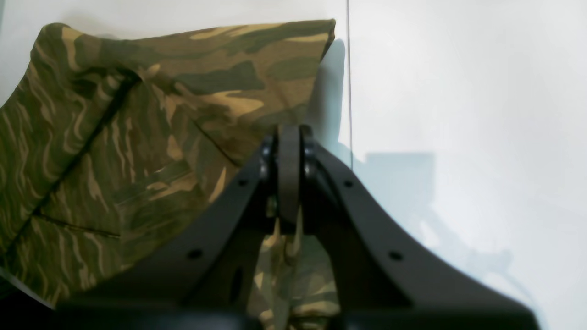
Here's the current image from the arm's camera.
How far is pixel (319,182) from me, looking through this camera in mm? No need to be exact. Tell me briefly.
The image puts pixel (319,182) at a depth of 88 mm.
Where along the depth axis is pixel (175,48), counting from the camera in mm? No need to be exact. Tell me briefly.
The range from the camera to pixel (175,48) is 182 mm.
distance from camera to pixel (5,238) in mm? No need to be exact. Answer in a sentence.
From the viewpoint of this photo, pixel (5,238) is 338 mm away.
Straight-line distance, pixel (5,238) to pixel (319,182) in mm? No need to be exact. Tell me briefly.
Pixel (5,238) and pixel (319,182) sit about 488 mm from each other.
